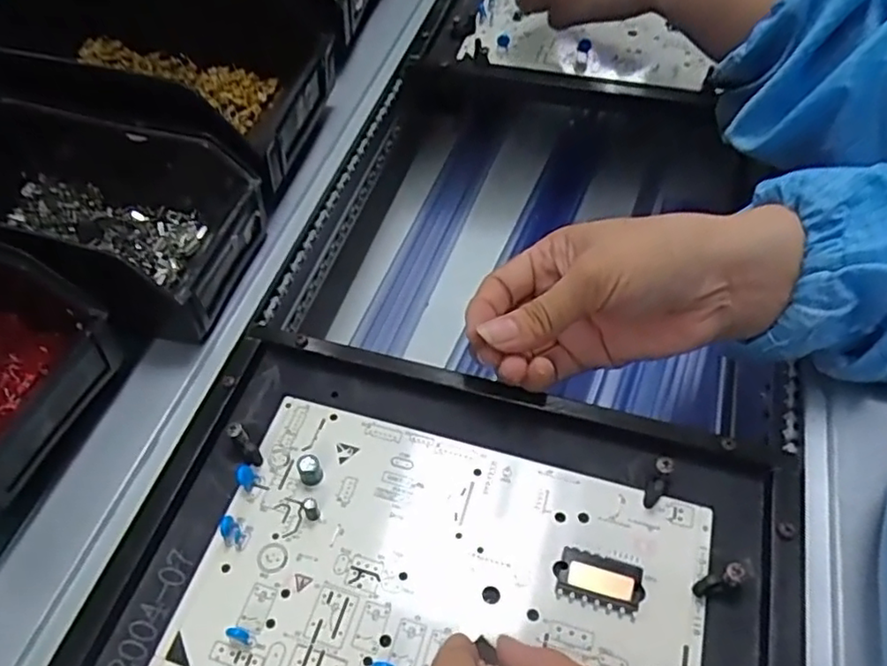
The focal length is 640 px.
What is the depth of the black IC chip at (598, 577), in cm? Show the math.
Edge pixels: (553, 566), (644, 593)
Physical size ≈ 4.0 cm
Size in pixels = √((644 - 553)² + (593 - 566)²) = 95 px
Distance from the camera = focal length · physical size / size in pixels = 640 · 4.0 / 95 = 26.9 cm
